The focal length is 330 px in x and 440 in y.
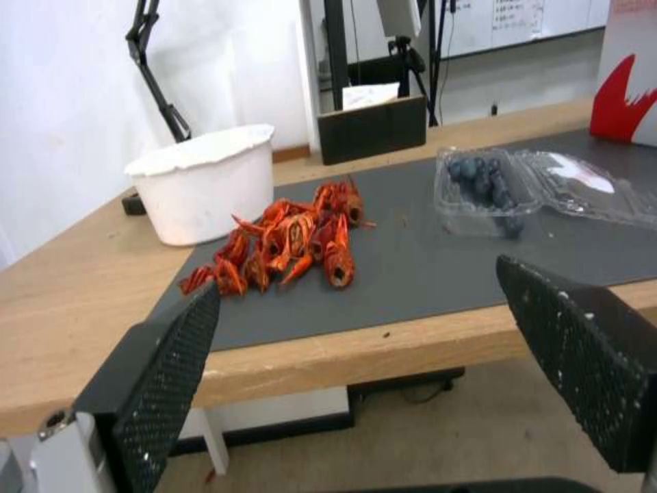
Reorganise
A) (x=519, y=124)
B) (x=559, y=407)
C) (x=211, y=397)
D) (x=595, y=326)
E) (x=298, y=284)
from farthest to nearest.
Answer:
(x=559, y=407) > (x=519, y=124) > (x=298, y=284) > (x=211, y=397) > (x=595, y=326)

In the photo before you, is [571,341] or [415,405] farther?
[415,405]

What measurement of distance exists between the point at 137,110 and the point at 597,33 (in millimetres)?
3329

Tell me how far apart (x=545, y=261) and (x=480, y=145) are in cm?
38.0

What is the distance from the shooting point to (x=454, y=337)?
0.253m

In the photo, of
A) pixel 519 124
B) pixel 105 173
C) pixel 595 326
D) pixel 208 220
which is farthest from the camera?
pixel 105 173

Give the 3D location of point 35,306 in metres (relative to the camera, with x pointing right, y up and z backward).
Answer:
(-0.372, -0.052, -0.421)

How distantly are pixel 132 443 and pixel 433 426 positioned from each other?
1221mm

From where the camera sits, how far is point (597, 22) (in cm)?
245.8

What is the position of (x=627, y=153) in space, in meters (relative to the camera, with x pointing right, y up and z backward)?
(0.433, 0.107, -0.474)

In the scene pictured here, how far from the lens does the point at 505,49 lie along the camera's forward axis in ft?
8.283

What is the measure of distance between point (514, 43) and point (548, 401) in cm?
217.6

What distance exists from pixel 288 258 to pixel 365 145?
1.285 ft

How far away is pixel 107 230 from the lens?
0.617 meters

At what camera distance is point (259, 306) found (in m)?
0.330

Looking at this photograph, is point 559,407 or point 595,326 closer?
point 595,326

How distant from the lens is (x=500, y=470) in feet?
3.293

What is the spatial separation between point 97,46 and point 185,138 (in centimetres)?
31.9

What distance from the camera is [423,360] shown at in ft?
0.845

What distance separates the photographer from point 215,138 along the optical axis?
24.49 inches

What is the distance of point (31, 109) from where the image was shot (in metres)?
0.838

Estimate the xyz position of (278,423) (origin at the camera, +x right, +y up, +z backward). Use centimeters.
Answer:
(-17.3, -46.1, -119.1)

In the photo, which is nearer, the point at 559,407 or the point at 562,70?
the point at 559,407
